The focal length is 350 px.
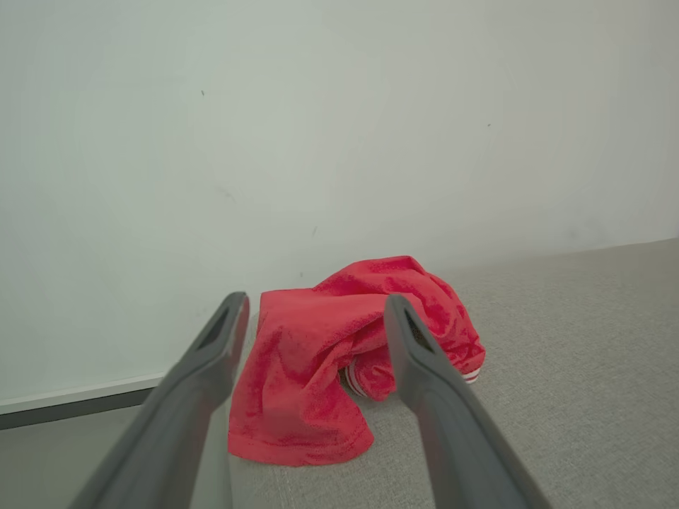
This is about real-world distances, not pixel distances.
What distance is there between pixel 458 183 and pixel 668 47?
0.586m

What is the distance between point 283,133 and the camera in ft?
1.971

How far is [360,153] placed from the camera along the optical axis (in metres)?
0.659

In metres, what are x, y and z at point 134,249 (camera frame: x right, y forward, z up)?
(-0.354, 0.581, 0.010)

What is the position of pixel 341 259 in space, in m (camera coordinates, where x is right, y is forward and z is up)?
(0.005, 0.725, -0.010)

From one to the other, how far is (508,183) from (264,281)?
22.71 inches

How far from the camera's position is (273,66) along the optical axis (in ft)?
1.832

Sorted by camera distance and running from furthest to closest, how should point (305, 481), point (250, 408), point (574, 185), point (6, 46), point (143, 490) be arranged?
point (574, 185)
point (6, 46)
point (250, 408)
point (305, 481)
point (143, 490)

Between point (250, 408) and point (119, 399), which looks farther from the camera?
point (119, 399)

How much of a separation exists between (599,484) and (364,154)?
1.889 feet

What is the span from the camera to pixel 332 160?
646 millimetres

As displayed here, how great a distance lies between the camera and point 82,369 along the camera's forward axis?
2.037ft

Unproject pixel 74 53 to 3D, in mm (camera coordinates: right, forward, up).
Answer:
(-364, 464, 279)

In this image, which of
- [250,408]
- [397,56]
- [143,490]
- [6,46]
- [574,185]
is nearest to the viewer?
[143,490]

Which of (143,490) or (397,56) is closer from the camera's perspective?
(143,490)

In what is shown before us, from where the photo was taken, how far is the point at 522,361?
0.308 m

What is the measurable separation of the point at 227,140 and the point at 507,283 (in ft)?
1.555

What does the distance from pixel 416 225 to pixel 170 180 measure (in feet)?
1.599

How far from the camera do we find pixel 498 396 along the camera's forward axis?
27.3cm

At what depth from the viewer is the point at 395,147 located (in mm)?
677

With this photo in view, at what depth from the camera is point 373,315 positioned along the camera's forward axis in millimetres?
229

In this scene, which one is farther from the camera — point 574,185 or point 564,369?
point 574,185

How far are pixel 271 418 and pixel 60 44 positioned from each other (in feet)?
1.848
